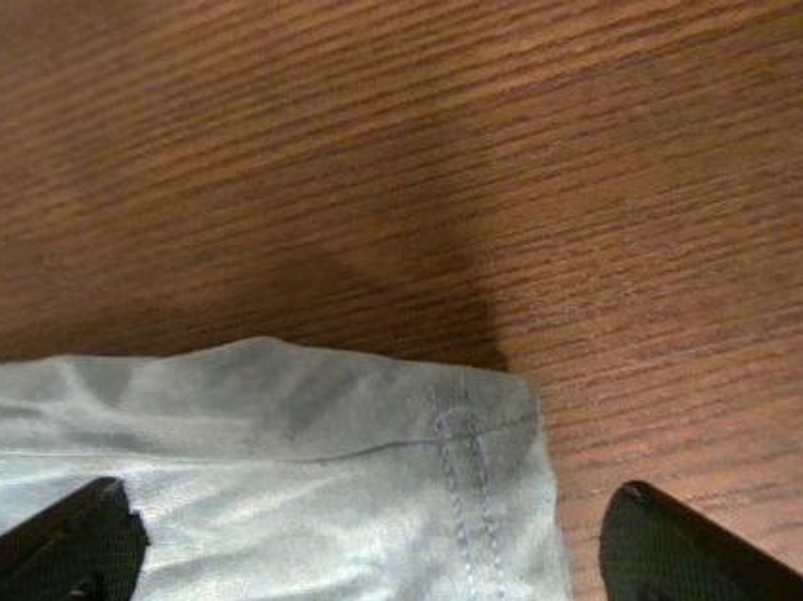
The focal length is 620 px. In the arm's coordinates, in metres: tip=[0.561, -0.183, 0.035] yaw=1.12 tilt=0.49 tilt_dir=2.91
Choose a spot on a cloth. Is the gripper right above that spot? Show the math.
Cloth: pixel (338, 475)
Spot straight below the gripper: (388, 515)
Offset right in the picture ≈ -0.011 m
Offset up in the picture ≈ 0.008 m
Picture right, in the arm's axes = (cos(yaw), sin(yaw)) = (cos(1.12), sin(1.12)) = (0.436, 0.900)
Picture up, in the arm's axes = (-sin(yaw), cos(yaw)) = (-0.900, 0.436)
Move = offset right · picture right + offset up · picture up = -0.011 · (0.436, 0.900) + 0.008 · (-0.900, 0.436) = (-0.012, -0.006) m
Target = tip + move = (0.561, -0.183) + (-0.012, -0.006) = (0.549, -0.189) m
Length of the move = √((-0.012)² + (-0.006)²) = 0.013 m
Lined up (within 0.02 m)? 0.013 < 0.02, so yes
